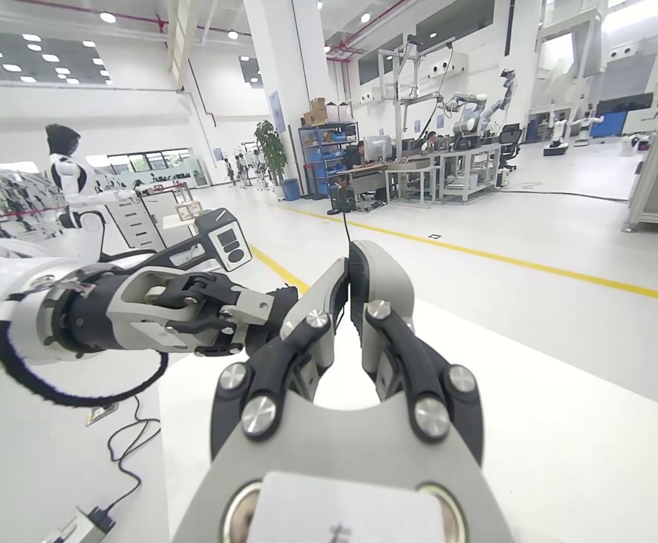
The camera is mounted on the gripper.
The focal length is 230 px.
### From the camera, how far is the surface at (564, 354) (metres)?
1.237 metres

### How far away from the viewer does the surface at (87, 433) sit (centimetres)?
111.1 centimetres

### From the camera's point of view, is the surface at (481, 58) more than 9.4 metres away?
nope

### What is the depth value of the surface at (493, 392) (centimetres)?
39.1 centimetres

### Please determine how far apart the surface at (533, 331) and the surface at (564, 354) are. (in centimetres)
17.1 centimetres

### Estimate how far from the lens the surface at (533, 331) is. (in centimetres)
138.8 centimetres

